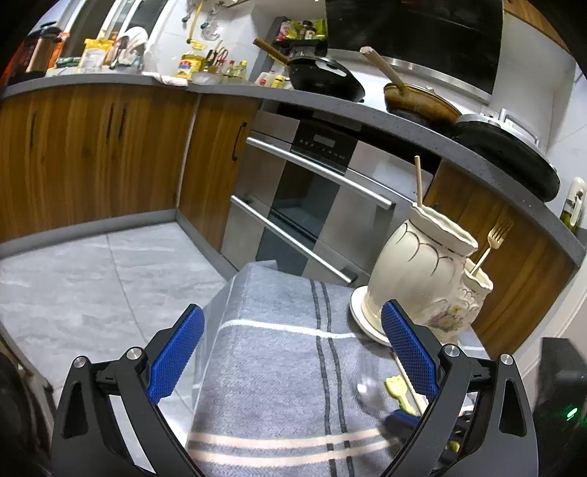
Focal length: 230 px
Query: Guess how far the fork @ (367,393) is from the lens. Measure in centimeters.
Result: 17 cm
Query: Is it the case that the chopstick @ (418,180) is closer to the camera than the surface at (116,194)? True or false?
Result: True
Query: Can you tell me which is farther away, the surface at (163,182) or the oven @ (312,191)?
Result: The surface at (163,182)
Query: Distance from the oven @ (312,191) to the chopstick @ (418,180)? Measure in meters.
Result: 0.42 m
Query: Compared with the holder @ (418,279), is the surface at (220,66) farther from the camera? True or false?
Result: True
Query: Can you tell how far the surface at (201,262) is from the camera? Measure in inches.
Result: 39 in
